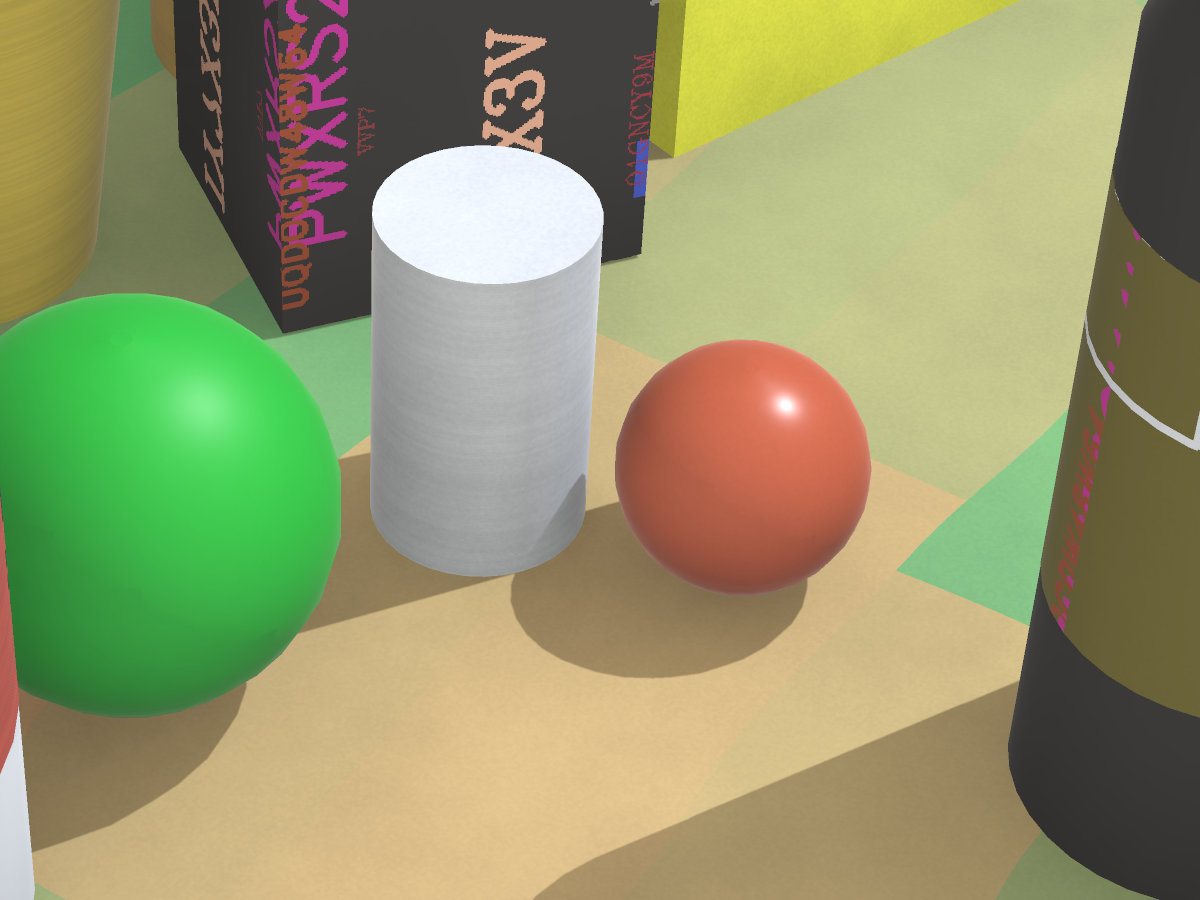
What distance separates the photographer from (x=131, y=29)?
0.69m

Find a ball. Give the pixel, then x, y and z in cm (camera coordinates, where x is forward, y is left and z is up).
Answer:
[742,467], at (54.2, -2.3, -0.3)

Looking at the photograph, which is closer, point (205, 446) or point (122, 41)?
point (205, 446)

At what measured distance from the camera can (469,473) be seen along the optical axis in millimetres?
557

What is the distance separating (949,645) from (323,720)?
106mm

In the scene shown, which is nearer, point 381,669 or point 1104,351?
point 1104,351

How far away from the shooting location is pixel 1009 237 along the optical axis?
2.140 ft

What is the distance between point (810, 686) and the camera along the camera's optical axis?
55.6 centimetres

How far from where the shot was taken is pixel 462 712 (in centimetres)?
54.7

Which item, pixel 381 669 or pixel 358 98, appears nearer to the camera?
pixel 381 669

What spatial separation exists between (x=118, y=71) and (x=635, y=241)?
0.386ft

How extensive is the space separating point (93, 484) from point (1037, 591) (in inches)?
5.74

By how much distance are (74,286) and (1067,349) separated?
18.5 centimetres

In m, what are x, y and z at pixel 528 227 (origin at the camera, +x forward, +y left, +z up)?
(0.543, 0.012, 0.036)

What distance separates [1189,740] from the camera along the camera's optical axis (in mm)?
501

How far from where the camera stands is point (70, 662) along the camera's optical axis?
50.8 cm

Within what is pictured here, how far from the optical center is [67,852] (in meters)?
0.52

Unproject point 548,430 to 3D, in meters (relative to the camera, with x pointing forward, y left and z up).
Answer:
(0.556, 0.008, 0.003)
